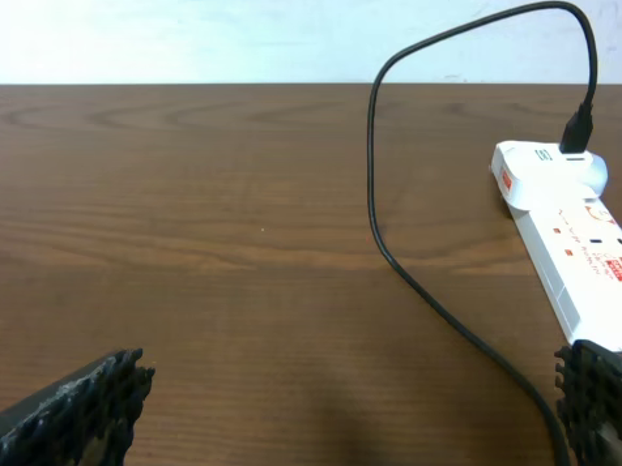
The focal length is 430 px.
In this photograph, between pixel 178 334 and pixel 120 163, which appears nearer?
pixel 178 334

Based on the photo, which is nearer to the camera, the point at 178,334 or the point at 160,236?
the point at 178,334

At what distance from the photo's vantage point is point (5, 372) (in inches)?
10.12

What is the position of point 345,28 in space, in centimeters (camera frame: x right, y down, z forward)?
(4.4, -25.6, 52.5)

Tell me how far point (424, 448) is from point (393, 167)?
0.254m

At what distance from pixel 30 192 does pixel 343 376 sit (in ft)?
1.123

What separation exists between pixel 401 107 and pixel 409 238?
0.764 ft

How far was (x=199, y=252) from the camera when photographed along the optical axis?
325mm

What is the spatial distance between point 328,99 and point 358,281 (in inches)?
11.94

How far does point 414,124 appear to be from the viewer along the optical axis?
1.502 ft

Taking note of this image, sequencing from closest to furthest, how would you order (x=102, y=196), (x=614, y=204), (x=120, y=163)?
1. (x=614, y=204)
2. (x=102, y=196)
3. (x=120, y=163)

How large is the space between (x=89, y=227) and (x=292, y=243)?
0.170 metres

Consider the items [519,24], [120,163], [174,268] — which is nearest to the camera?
[174,268]

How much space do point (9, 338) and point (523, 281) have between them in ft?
1.091

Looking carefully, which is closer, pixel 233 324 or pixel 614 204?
pixel 233 324

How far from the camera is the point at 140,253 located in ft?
1.078

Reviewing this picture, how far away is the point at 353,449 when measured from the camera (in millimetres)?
205

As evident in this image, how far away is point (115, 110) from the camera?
53.4 cm

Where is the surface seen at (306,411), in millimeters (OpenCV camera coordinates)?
(-2, 94, 222)

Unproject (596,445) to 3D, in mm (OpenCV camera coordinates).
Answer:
(54, 40, 75)

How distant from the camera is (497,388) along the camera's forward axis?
22.1 cm

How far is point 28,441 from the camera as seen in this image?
0.222ft

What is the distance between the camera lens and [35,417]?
71 millimetres
